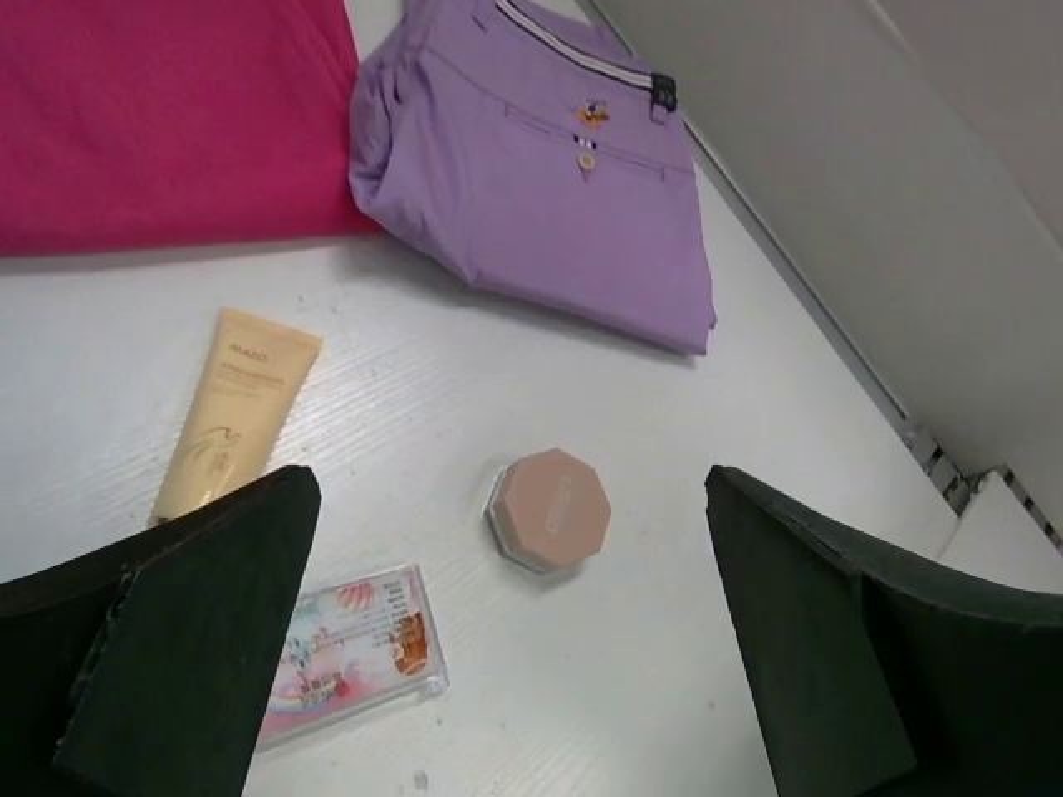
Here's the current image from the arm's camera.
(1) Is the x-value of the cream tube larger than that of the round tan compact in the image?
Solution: no
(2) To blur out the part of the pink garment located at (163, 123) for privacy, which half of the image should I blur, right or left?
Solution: left
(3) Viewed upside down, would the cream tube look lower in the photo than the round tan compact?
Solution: yes
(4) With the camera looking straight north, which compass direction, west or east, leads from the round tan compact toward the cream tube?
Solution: west
